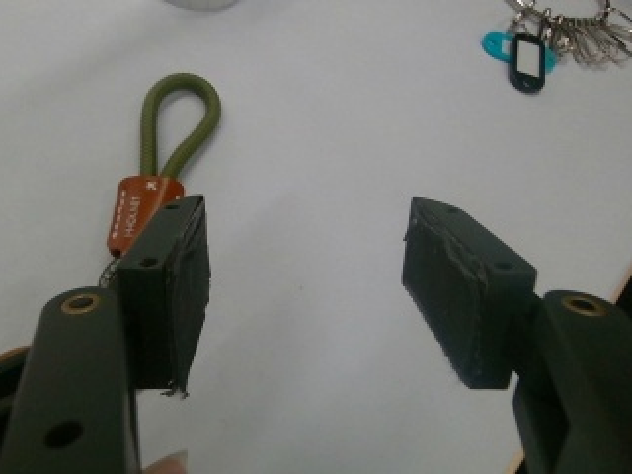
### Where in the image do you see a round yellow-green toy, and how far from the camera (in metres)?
This image doesn't seem to have a round yellow-green toy in it.

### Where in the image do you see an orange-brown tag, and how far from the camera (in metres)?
(137, 210), 0.158 metres

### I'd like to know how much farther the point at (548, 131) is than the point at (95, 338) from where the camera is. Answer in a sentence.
My estimate is 0.193 metres.

